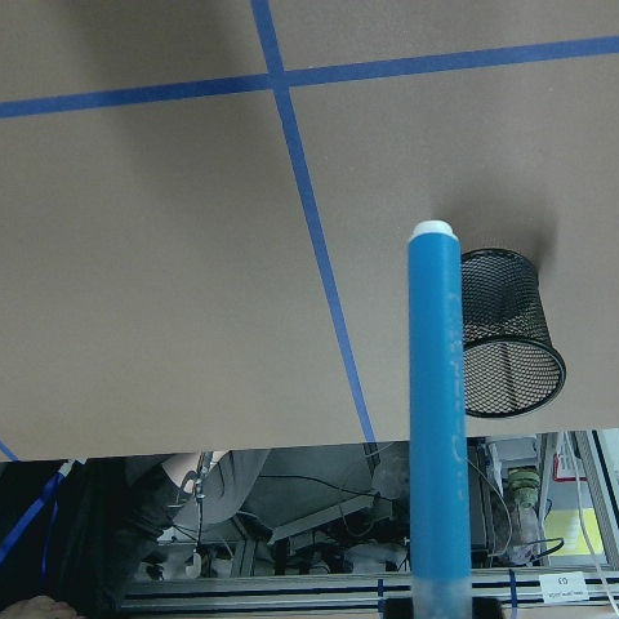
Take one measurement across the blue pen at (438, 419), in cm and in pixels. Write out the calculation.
Real size ≈ 1.3 cm
Opposite edges: (410, 421), (463, 419)
Size in the image = √((463 − 410)² + (421 − 419)²) = 53 px
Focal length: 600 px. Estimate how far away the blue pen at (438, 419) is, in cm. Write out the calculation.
Distance = focal length × real size ÷ size in the image = 600 × 1.3 ÷ 53 = 14.7 cm
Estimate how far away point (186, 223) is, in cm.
44.2
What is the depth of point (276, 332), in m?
0.527
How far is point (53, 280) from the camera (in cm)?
48.3
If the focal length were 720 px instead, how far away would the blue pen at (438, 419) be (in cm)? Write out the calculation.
Distance = focal length × real size ÷ size in the image = 720 × 1.3 ÷ 53 = 17.7 cm
